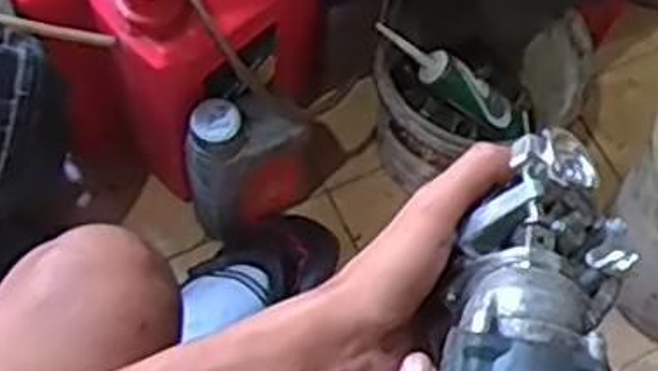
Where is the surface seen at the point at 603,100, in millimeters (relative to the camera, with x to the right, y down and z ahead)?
(304, -94, 1088)

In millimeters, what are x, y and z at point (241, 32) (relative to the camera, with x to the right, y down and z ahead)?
(-72, -126, 814)

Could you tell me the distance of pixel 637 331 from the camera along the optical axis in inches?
39.29

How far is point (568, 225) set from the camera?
44.9 centimetres

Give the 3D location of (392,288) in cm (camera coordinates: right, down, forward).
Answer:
(2.7, 4.4, 42.4)

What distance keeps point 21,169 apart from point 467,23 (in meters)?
0.444

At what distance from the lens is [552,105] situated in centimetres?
99.6

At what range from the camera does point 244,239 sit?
1.002 metres

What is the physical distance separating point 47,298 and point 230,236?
54.5cm

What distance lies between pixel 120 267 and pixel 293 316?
98mm

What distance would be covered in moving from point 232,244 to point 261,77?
186 millimetres

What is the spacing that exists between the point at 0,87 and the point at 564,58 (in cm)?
52.0

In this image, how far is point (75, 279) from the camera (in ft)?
1.495

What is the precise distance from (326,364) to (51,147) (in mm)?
468

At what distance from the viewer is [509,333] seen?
1.173 feet

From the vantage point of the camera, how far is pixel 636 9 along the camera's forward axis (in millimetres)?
1117

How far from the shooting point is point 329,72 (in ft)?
3.231

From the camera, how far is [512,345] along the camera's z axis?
352 millimetres
